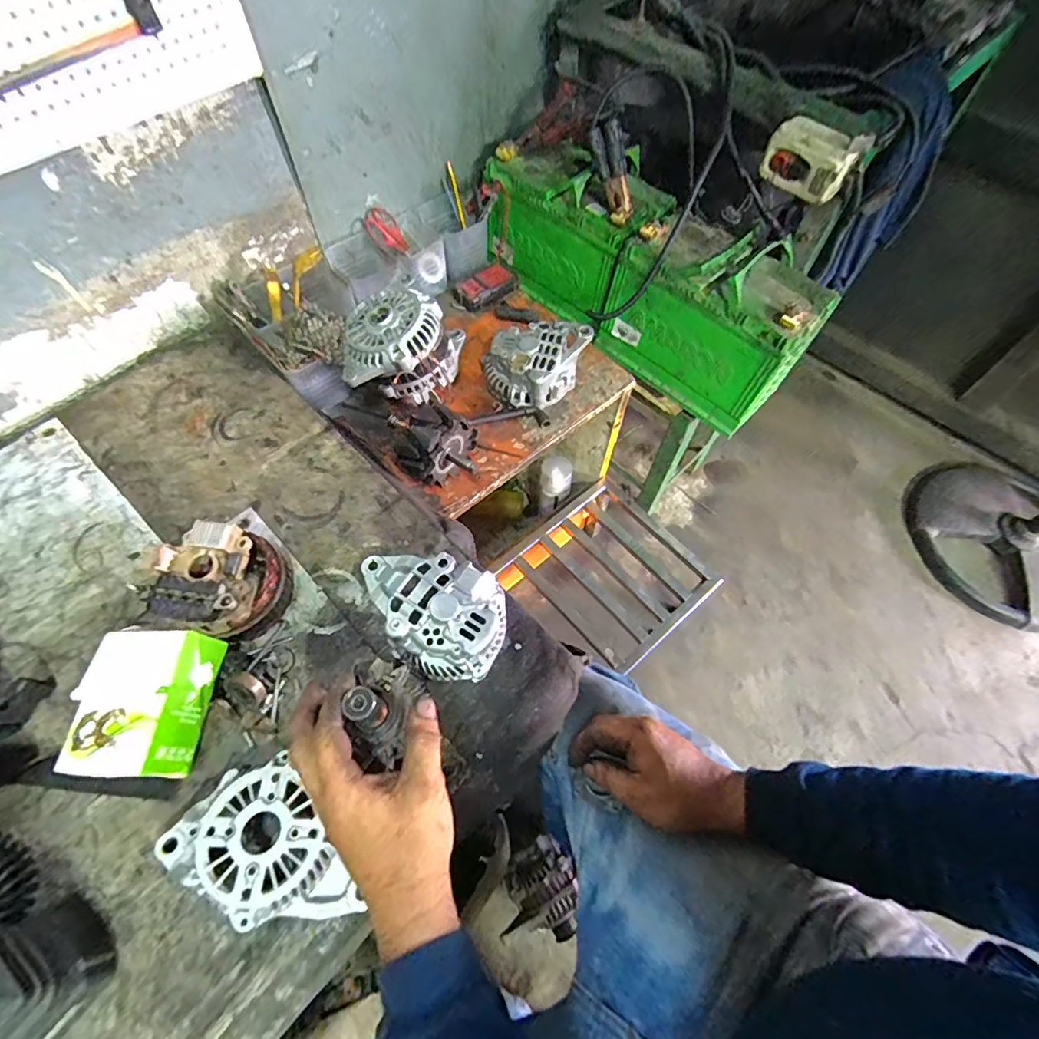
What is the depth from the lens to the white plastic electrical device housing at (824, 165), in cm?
66.4
